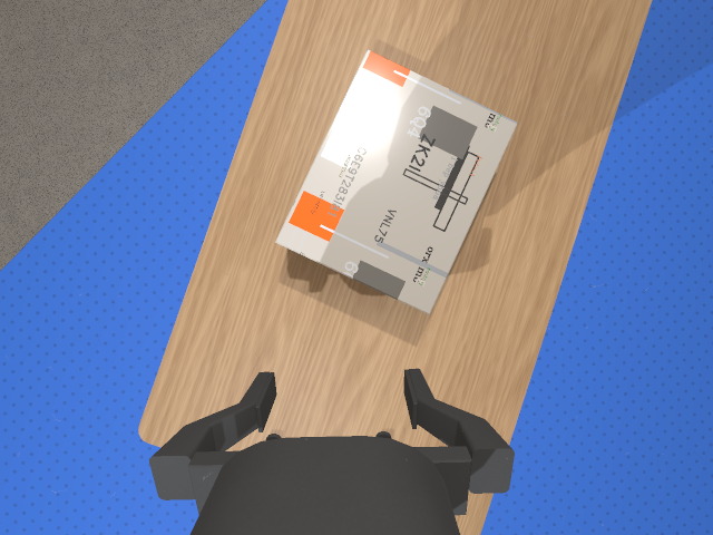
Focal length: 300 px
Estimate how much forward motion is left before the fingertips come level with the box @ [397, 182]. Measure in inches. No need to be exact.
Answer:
3 inches.
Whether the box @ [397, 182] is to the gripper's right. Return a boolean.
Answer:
True
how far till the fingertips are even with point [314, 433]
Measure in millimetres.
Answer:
56 millimetres.
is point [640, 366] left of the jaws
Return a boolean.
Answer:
False
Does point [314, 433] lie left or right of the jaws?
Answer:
Left.
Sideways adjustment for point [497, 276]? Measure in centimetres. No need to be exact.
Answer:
12 centimetres right.
